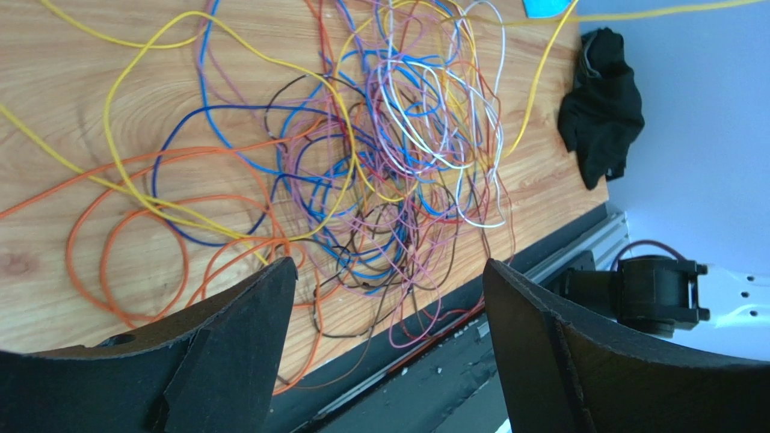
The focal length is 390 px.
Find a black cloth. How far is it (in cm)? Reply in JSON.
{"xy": [600, 113], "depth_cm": 58.7}
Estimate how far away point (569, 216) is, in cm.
57.1
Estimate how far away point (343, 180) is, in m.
0.294
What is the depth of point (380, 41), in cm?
33.5
